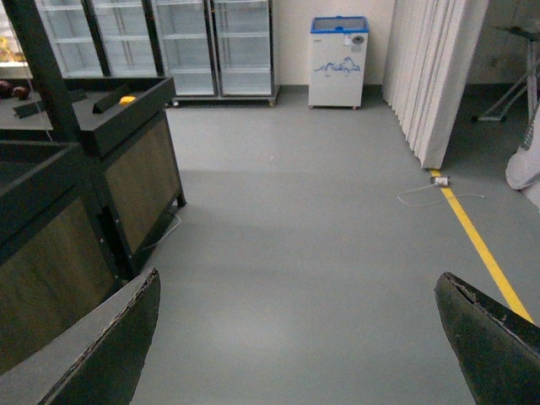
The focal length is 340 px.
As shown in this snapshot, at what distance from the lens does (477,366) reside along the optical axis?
3.25 inches

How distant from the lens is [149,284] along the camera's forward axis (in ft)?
0.295

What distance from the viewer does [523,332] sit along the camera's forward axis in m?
0.072

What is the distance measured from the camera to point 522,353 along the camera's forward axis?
0.228ft

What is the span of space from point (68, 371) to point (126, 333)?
1.8 cm

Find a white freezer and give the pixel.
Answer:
(337, 59)

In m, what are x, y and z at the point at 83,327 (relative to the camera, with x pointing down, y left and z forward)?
(0.026, 0.041, 0.073)

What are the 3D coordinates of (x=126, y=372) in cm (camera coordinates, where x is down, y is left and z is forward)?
(4.0, 3.5, 8.0)

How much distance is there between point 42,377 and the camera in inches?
2.37

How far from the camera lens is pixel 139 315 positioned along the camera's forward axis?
85mm

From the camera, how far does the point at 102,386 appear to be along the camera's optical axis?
7.2cm

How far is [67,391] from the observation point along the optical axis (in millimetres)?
61
